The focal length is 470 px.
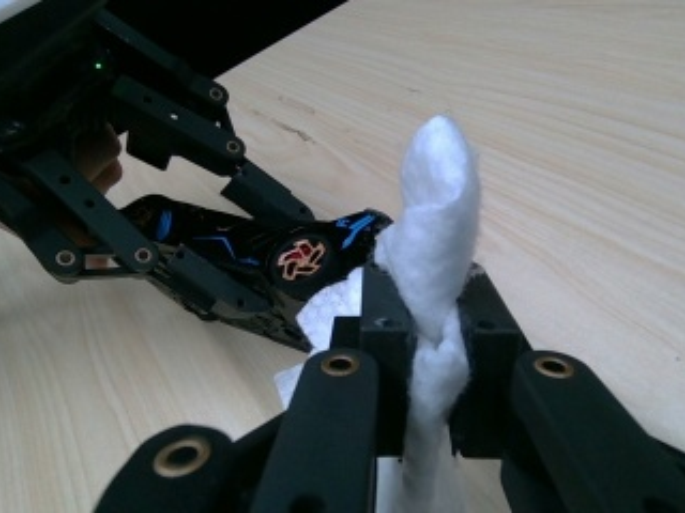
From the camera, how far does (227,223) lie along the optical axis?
0.591 feet

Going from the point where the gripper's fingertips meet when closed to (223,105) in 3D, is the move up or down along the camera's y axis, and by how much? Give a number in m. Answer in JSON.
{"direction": "up", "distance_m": 0.067}

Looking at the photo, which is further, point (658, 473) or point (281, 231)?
point (281, 231)

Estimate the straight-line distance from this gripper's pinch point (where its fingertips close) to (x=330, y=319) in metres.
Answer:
0.021

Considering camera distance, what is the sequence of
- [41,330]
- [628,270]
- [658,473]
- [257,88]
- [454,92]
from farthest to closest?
1. [257,88]
2. [454,92]
3. [41,330]
4. [628,270]
5. [658,473]

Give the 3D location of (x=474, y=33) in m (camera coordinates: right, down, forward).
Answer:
(0.107, -0.181, 0.369)

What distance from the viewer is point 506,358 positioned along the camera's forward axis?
74mm

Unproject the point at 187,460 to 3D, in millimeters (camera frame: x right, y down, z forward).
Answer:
(-18, 24, 56)

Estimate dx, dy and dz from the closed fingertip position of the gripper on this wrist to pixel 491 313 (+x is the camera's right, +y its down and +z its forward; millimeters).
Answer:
(10, 3, -32)

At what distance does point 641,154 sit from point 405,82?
182 mm

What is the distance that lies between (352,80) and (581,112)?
18.7 centimetres

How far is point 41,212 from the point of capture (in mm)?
155

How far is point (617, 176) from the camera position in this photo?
218 mm

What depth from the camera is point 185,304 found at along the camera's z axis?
234mm

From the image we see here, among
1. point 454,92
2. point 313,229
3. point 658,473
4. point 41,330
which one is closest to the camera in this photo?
point 658,473

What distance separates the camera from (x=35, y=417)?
234 mm

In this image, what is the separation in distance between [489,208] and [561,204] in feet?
0.113

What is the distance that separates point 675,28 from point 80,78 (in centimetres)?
34.1

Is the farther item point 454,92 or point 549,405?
point 454,92

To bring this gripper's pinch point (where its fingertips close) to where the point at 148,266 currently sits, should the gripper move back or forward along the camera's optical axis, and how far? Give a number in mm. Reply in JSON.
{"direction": "forward", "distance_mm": 49}

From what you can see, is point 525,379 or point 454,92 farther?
point 454,92

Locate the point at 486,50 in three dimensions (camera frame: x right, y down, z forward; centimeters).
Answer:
(11.0, -15.7, 34.5)

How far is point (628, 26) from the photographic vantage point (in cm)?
30.6

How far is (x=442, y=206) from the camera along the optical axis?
3.24 inches

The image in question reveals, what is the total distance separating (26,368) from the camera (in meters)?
0.262

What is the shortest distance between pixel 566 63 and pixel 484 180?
12.6cm

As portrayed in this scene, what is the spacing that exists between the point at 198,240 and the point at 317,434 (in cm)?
13.8
